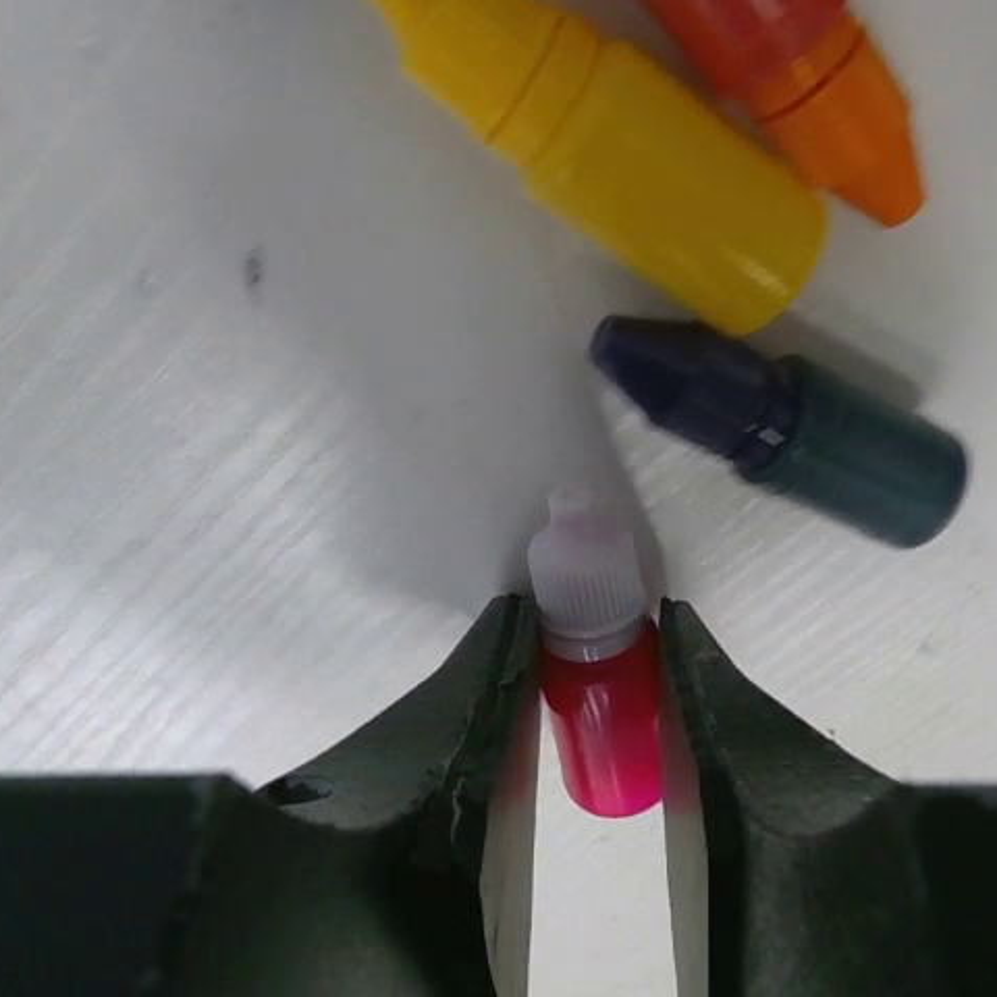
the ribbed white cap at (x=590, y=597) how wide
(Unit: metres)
0.016 m.
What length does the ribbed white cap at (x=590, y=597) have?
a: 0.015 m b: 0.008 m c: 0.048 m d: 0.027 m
d
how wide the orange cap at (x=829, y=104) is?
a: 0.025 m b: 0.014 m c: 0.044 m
b
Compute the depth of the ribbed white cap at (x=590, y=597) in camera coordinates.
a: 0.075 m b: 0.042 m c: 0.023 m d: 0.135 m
d
